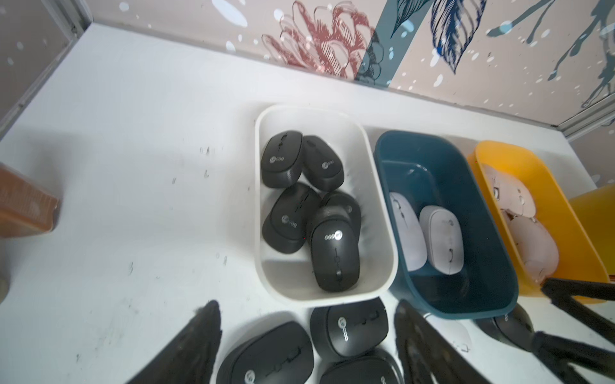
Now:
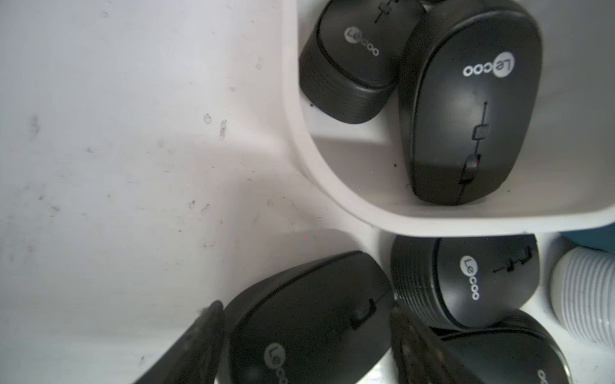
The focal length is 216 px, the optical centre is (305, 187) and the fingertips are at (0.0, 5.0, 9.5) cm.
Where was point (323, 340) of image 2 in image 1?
[273, 368]
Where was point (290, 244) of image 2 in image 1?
[258, 321]
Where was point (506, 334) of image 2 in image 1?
[366, 360]
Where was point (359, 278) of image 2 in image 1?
[292, 335]
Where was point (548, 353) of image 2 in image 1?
[386, 368]
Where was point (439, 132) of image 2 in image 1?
[321, 260]
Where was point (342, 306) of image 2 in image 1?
[283, 351]
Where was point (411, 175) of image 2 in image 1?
[316, 278]
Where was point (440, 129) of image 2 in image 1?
[322, 259]
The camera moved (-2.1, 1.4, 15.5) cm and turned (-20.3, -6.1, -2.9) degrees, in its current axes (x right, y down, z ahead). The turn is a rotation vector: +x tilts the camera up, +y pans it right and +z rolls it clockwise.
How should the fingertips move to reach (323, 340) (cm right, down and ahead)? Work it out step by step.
Match in image 1: (273, 368)
Lens distortion: small, but non-square pixels can throw off triangulation
Depth: about 9.9 cm
Right of the camera: about 0.8 cm
Down from the camera: about 6.6 cm
Offset = (right, down, depth) - fingertips = (0.8, 6.6, 9.9) - (0.0, 5.0, 9.5) = (0.8, 1.6, 0.4) cm
If I closed now, would that point be between the fingertips? maybe
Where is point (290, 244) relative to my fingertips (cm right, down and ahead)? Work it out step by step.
Match in image 1: (258, 321)
Lens distortion: small, but non-square pixels can throw off triangulation
Depth: about 12.9 cm
Right of the camera: about -0.9 cm
Down from the camera: about 3.2 cm
Offset = (right, down, depth) - fingertips = (-0.9, 3.2, 12.9) - (0.0, 5.0, 9.5) = (-0.9, -1.8, 3.4) cm
If I closed now, would that point be between the fingertips? no
